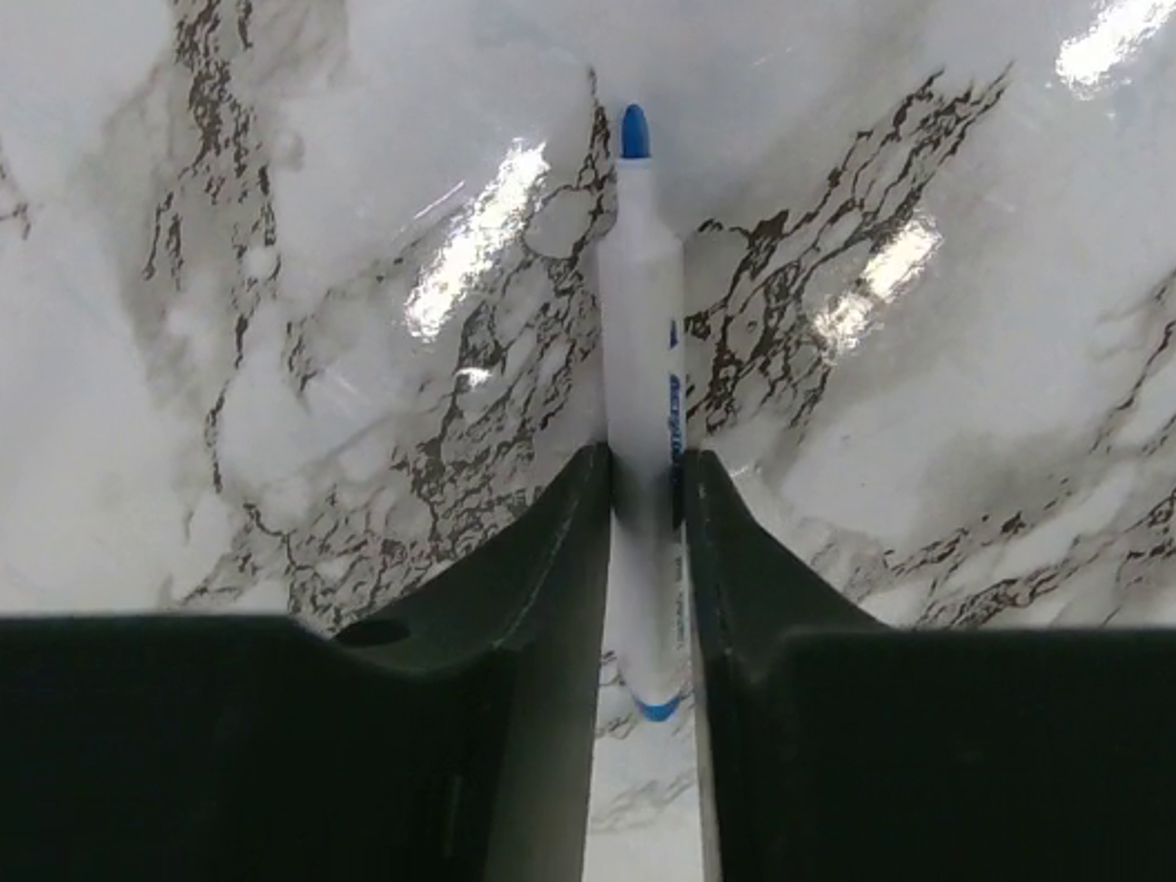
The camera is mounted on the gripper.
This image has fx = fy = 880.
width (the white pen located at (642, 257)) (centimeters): 1.2
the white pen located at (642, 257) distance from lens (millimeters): 130
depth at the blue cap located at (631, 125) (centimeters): 12.5
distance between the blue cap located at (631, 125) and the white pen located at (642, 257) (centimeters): 1.9
